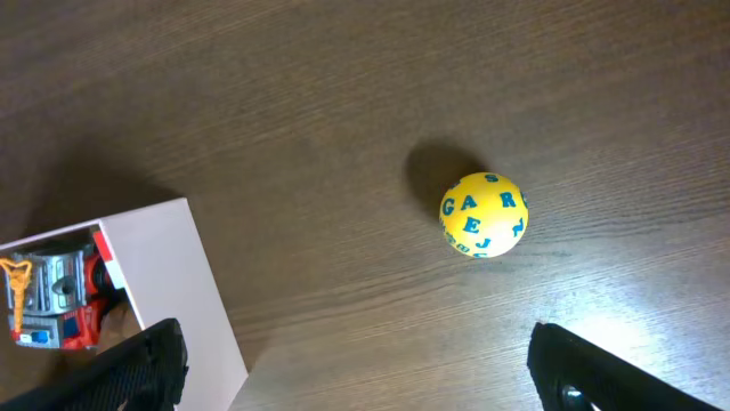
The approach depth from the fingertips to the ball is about 0.162 meters.
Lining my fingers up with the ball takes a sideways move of 0.085 meters right.
